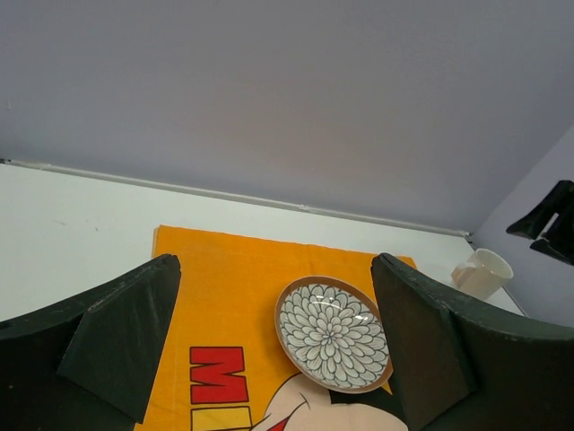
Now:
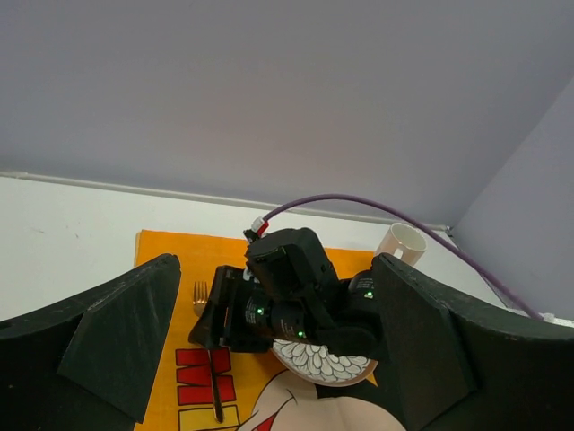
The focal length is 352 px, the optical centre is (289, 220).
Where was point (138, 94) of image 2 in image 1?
[161, 90]
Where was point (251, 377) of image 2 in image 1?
[265, 379]
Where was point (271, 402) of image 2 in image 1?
[284, 405]
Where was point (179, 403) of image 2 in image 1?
[192, 402]
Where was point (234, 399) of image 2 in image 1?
[247, 400]
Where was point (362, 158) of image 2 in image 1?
[383, 160]
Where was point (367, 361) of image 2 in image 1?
[382, 368]
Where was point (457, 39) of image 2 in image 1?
[488, 40]
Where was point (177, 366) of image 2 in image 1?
[190, 365]
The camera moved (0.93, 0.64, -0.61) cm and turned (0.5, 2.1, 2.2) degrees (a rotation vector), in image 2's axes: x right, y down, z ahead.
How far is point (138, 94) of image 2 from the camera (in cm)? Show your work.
Match in image 1: (161, 90)
Lens distortion: small
With the camera's turn undone = (161, 90) rotated by (-0.5, -2.1, -2.2) degrees = (142, 97)
Disparity in x = 142 - 138 = 4 px, too small to triangulate
Depth by eye ≈ 61.3 cm
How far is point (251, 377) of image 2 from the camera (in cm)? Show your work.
Match in image 1: (265, 379)
Lens distortion: small
With the camera's turn undone = (265, 379) rotated by (-0.5, -2.1, -2.2) degrees = (258, 384)
Disparity in x = 258 - 251 = 7 px, too small to triangulate
Depth by eye ≈ 48.3 cm
